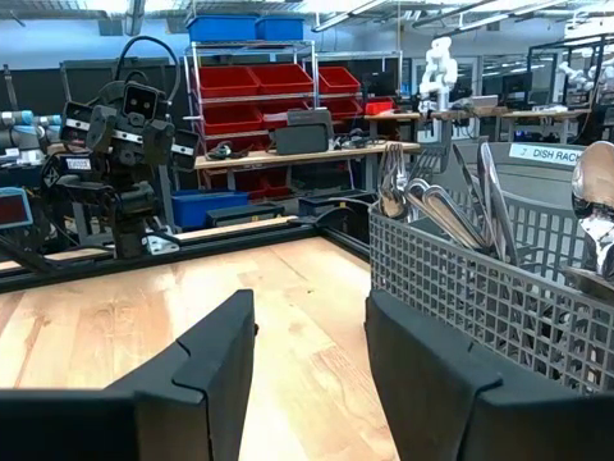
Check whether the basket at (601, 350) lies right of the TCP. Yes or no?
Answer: Yes.
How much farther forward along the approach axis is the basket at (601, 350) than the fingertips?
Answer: About 106 millimeters.
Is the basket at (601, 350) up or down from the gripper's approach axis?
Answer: Down.
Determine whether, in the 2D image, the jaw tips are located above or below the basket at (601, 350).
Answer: Above.
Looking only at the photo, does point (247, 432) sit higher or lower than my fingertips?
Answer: Lower.
